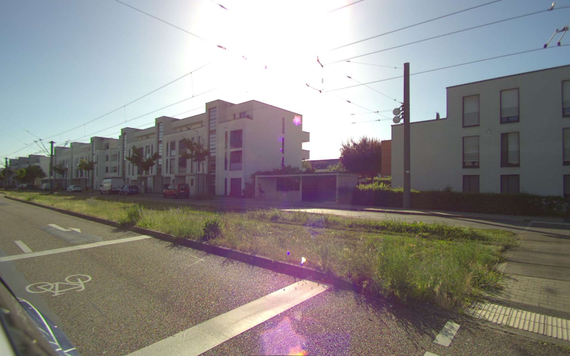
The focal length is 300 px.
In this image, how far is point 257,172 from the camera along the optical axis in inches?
1392

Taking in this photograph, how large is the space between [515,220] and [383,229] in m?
9.56

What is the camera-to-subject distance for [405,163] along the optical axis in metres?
20.5

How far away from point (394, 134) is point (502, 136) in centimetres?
739

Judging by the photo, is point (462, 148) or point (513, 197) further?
point (462, 148)

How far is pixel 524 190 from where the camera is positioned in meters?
19.5

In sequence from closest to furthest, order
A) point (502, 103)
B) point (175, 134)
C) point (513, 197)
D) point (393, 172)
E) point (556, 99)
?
point (513, 197) → point (556, 99) → point (502, 103) → point (393, 172) → point (175, 134)

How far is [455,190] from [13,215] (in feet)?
89.8

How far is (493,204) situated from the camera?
17350 mm

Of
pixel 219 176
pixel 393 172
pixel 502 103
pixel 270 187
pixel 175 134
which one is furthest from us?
pixel 175 134

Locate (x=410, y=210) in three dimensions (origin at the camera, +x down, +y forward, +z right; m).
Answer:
(2.12, 19.27, 8.45)

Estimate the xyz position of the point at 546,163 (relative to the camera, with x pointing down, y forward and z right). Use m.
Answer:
(-0.81, 18.82, 16.87)

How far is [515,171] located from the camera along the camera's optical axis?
65.0ft

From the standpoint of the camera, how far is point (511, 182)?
20085 mm

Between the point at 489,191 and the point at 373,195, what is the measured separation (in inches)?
307

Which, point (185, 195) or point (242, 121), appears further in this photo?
point (242, 121)

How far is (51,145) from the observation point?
40455mm

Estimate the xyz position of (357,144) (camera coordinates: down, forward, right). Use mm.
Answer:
(-3335, 31527, 8176)

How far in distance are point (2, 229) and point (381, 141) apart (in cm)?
3081

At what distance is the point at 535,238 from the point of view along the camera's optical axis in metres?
8.65

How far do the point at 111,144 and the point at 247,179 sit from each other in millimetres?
50903

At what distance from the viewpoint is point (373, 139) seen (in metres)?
32.2

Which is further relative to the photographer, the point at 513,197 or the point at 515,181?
the point at 515,181
